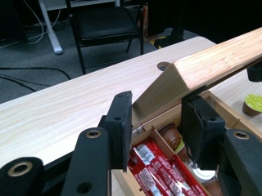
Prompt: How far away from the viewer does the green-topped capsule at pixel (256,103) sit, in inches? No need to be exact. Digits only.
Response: 15

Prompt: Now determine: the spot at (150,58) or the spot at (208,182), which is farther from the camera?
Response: spot at (150,58)

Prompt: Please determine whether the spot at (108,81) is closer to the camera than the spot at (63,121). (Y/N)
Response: N

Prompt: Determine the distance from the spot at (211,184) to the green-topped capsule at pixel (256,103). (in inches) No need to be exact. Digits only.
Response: 9

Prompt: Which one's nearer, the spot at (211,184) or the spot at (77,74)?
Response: spot at (211,184)

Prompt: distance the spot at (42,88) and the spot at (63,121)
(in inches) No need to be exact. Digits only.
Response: 43

